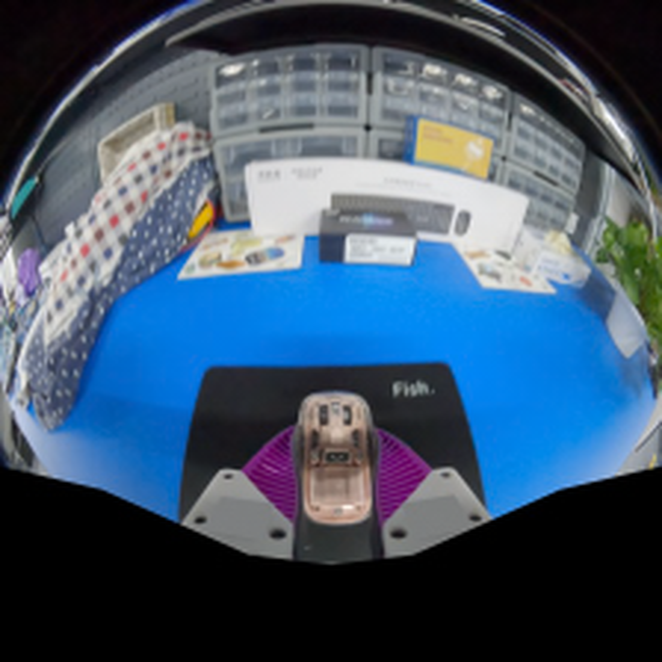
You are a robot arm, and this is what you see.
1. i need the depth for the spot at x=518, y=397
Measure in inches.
8.9 in from the camera.
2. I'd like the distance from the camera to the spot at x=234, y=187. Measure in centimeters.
42.6 cm or so.
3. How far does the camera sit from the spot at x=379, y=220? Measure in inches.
The depth is 14.9 in.
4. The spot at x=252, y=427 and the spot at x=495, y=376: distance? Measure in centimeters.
Somewhere around 25.9 cm.
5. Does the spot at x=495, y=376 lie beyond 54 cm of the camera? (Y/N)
N
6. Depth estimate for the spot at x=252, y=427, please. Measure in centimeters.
Somewhere near 21.2 cm.
